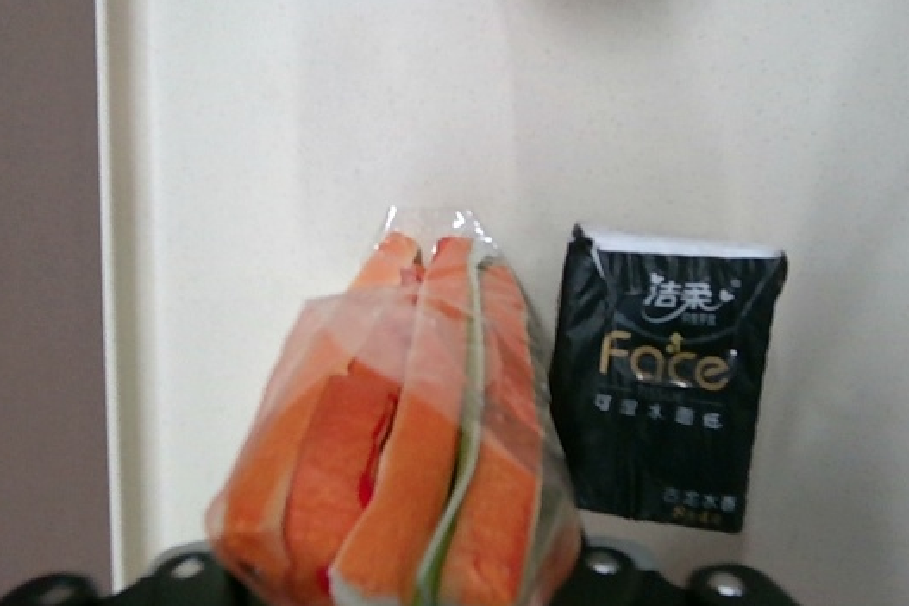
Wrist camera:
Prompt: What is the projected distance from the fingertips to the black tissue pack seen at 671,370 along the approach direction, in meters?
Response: around 0.010 meters

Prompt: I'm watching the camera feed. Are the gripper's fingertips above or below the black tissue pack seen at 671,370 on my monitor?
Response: below

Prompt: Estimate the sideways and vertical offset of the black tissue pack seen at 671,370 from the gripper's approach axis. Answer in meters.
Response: 0.061 meters right / 0.027 meters up

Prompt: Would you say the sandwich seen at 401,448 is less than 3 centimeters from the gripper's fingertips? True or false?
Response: false

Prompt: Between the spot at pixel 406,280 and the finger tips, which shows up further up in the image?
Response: the spot at pixel 406,280

